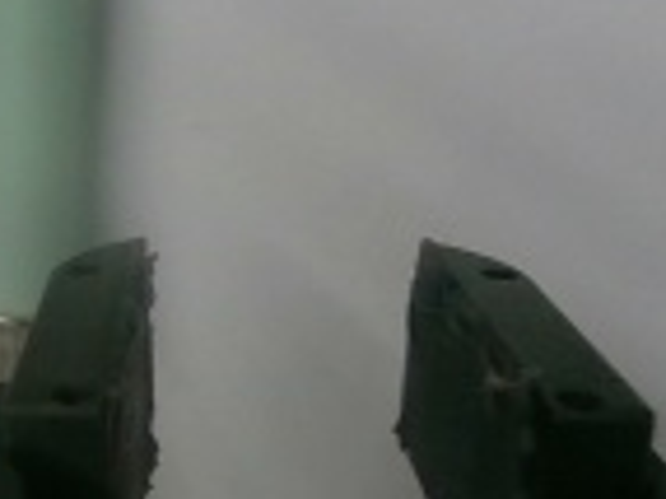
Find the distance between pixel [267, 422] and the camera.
0.167 m.
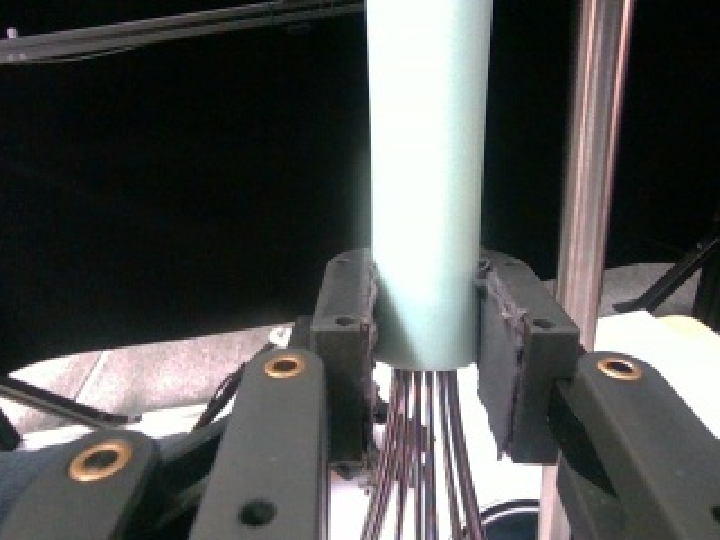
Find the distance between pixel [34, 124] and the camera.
1.050 m.
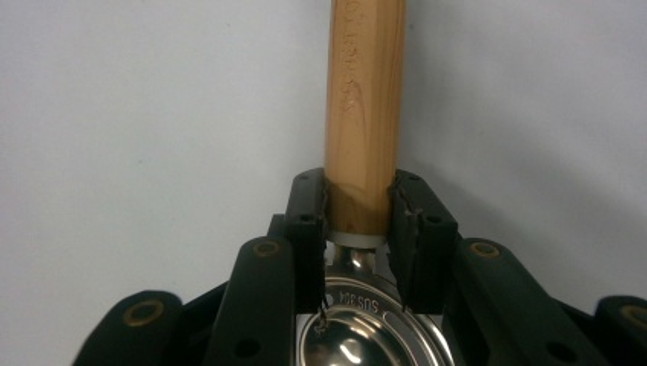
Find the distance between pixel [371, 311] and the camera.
0.088 m.
